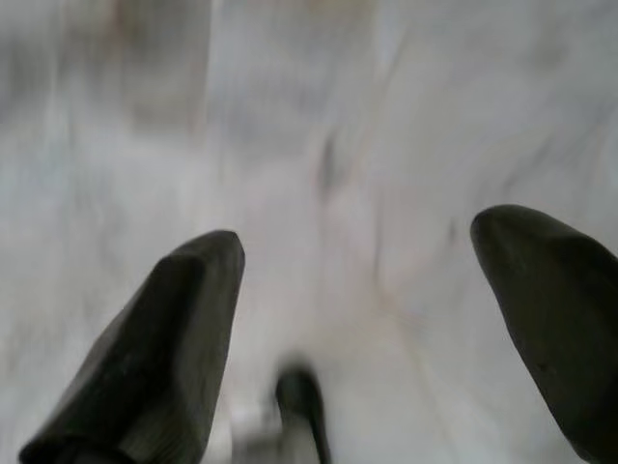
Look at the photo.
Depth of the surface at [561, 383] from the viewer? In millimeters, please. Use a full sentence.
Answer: Measured from the camera, the surface at [561, 383] is 73 millimeters away.
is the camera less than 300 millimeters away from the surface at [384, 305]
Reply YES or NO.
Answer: NO
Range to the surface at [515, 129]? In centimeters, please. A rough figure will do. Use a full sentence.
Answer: The depth of the surface at [515, 129] is 85 centimeters.
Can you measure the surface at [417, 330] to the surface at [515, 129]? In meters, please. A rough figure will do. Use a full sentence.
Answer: The straight-line distance between the surface at [417, 330] and the surface at [515, 129] is 0.52 meters.
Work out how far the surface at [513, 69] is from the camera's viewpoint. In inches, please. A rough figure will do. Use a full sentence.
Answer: The surface at [513, 69] lies at roughly 34 inches from the camera.
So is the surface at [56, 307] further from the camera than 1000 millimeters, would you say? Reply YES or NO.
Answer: NO
